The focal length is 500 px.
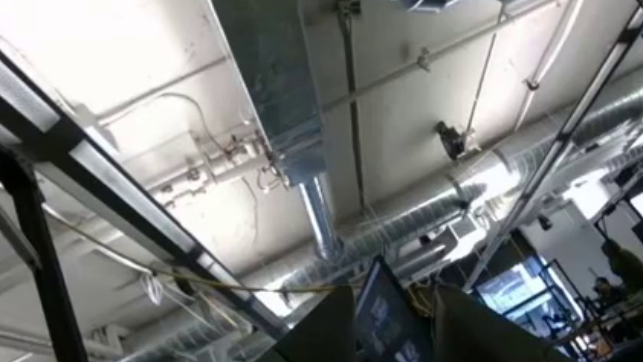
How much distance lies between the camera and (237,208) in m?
3.641

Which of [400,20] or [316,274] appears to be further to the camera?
[316,274]

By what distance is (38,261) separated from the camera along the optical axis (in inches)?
33.57

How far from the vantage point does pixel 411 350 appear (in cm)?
123.9

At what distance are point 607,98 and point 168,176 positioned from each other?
144.03 inches

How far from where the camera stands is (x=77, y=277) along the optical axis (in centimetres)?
344.6

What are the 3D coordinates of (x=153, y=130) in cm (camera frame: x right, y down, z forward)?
(-90.6, -26.8, 276.9)

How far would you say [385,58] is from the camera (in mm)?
3064

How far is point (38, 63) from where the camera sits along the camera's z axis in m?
2.217

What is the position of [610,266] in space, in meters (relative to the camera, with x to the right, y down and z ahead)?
(2.875, 0.847, 4.680)

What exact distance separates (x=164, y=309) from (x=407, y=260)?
237.1 centimetres

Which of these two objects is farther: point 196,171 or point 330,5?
point 196,171

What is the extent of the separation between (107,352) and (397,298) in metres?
3.697

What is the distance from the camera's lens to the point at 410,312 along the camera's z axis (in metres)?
1.177

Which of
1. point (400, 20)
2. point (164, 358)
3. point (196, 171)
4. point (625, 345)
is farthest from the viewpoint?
point (164, 358)

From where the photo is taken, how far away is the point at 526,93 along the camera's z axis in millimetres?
3983

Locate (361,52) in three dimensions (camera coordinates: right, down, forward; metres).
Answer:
(0.238, -0.748, 2.953)

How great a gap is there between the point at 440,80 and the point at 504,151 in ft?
4.506

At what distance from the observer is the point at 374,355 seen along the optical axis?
143.8 centimetres

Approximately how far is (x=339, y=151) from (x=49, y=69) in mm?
1937

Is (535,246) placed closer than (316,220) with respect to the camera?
No

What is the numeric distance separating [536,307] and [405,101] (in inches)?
117.69

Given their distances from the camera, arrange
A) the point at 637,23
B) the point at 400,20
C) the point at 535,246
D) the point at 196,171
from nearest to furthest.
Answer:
the point at 400,20 < the point at 196,171 < the point at 637,23 < the point at 535,246
